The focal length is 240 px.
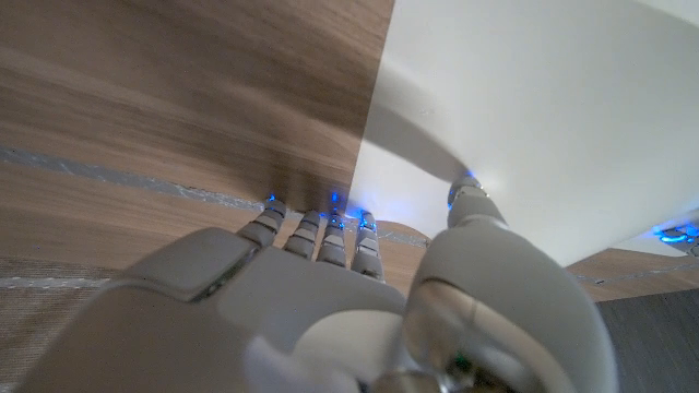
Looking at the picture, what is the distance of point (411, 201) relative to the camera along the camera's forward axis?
0.493 ft

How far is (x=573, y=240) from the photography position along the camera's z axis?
201 mm

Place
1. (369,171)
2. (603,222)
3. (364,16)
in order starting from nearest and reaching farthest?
(364,16)
(369,171)
(603,222)

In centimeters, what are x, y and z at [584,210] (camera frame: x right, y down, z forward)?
(15.6, 0.3, 16.5)

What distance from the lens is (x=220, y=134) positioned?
0.11m

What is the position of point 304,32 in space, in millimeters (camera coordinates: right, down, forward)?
(-16, -51, 79)

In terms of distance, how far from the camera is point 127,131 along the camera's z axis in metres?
0.11

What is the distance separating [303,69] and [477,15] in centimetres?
5.9

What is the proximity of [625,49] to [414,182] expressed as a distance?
8.9 cm

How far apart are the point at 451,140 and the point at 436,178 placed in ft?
0.08

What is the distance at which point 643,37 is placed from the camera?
0.08 m

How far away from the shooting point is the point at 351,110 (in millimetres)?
102

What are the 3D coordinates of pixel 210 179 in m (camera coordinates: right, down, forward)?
(-0.078, -0.013, 0.133)

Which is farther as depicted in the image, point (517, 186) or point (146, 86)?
point (517, 186)

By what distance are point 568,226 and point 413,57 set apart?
18.0 centimetres

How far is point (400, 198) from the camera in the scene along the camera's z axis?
0.483 ft

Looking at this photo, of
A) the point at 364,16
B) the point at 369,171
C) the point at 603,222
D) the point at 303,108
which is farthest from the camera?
the point at 603,222

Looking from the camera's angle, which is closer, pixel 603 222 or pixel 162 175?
pixel 162 175

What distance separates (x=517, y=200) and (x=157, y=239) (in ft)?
0.83

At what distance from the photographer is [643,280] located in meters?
0.30

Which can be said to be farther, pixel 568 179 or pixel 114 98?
pixel 568 179

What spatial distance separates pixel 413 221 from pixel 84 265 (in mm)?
290

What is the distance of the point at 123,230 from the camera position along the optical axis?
0.569 feet
